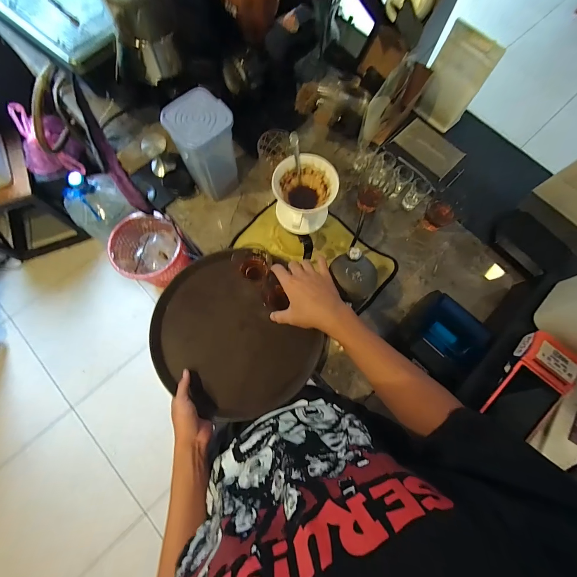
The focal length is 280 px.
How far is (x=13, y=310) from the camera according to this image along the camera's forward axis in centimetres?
149.9

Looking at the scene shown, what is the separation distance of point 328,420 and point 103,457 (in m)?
1.466

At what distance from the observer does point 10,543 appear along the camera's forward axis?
4.087ft

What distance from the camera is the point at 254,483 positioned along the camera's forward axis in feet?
0.986

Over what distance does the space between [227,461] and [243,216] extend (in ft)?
1.641

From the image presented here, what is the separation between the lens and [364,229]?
69.8 centimetres

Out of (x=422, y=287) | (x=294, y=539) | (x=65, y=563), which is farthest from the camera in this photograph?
(x=65, y=563)

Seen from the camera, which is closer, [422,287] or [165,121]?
[165,121]

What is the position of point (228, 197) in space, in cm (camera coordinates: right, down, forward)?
(-14.6, -21.8, 68.6)

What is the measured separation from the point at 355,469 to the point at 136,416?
1459 millimetres

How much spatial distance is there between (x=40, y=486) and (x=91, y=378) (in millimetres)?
517

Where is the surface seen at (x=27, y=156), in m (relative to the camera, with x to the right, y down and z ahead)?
(-1.136, -0.573, 1.237)

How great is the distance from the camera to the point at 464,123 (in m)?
0.842

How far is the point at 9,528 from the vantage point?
125.9cm

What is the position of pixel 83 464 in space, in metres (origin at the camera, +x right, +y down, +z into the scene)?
(-0.974, 0.839, 1.357)

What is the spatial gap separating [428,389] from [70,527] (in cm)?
178.2

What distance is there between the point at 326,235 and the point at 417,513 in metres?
0.546

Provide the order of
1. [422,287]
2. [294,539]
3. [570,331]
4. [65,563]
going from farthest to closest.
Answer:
1. [65,563]
2. [422,287]
3. [570,331]
4. [294,539]

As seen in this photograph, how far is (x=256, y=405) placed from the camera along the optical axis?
56.7cm

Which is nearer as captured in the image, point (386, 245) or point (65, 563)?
point (386, 245)

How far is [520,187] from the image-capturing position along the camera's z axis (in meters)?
0.719

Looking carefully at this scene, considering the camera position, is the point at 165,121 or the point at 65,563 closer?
the point at 165,121

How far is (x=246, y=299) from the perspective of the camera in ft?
1.918
